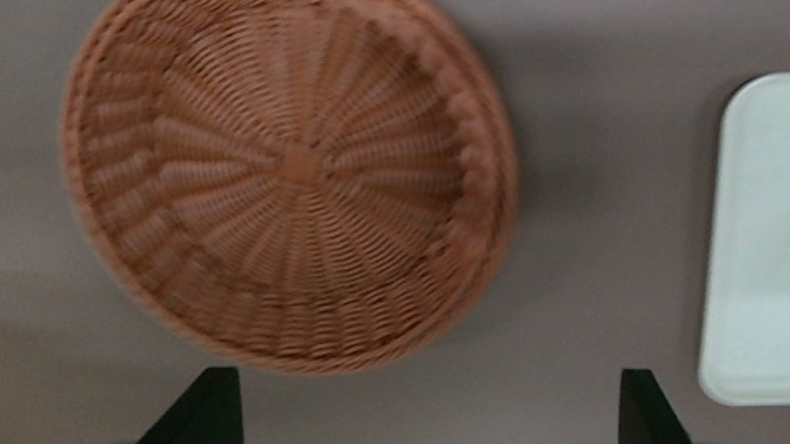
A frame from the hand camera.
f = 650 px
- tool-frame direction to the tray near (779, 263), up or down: down
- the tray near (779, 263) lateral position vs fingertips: 0.235 m to the right
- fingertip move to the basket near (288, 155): 0.123 m to the left, 0.015 m up and 0.295 m forward
